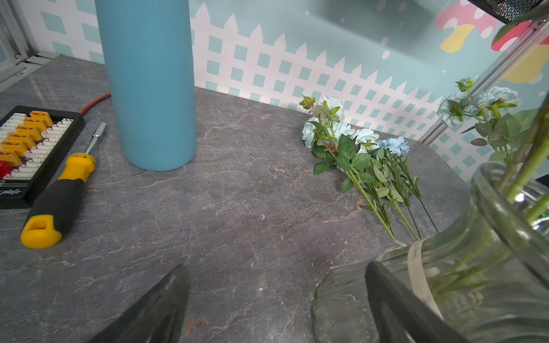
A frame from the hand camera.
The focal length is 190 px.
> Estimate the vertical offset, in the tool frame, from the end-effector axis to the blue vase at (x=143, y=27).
up 4.5 in
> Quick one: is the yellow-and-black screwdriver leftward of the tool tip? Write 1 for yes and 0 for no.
1
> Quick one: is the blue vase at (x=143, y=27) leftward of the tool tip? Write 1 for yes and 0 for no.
1
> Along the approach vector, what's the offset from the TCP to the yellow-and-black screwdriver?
3.5 in
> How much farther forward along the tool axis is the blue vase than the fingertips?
5.5 in
